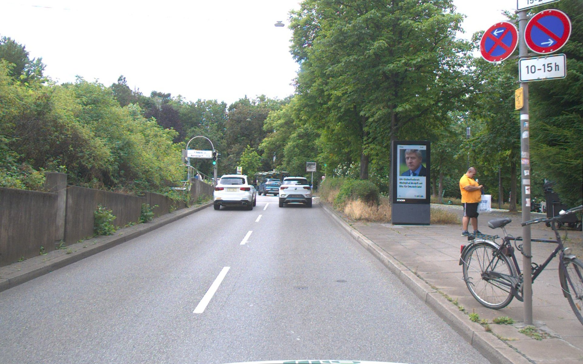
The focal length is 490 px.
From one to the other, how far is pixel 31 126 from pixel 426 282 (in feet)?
27.3

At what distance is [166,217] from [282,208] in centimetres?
889

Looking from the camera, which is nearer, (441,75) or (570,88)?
(570,88)

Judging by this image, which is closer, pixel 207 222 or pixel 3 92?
pixel 3 92

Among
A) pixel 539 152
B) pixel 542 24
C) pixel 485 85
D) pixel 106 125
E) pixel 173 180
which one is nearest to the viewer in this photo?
pixel 542 24

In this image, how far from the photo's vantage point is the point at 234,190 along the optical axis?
2247 centimetres

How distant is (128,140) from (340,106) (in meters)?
10.6

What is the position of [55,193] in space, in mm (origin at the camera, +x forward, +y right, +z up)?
(9350, -4593, -272)

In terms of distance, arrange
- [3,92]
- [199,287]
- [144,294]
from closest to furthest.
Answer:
[144,294], [199,287], [3,92]

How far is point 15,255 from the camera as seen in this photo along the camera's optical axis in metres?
7.80

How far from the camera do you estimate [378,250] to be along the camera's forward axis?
992 cm

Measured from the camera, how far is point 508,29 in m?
5.11

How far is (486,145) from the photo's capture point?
2470cm

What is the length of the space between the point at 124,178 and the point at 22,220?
6.51 m

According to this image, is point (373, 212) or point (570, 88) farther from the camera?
point (373, 212)

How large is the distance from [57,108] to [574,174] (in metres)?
11.5

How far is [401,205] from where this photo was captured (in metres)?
15.7

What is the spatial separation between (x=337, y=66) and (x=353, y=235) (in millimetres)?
5876

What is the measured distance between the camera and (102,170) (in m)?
13.3

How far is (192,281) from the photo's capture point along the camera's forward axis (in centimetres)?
756

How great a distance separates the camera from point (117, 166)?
44.7ft

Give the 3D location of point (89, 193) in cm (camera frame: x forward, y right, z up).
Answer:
(1083, -456, -30)

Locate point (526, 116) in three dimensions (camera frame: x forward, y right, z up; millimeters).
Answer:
(9156, 4295, 1106)
